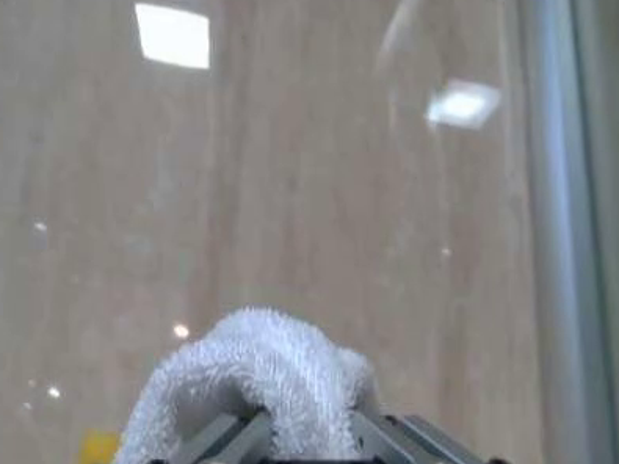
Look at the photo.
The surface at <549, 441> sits 41 cm from the camera.
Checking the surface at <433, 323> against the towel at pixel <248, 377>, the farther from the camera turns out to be the surface at <433, 323>.
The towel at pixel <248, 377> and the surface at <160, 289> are 23 cm apart.
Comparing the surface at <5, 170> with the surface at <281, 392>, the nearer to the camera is the surface at <281, 392>.
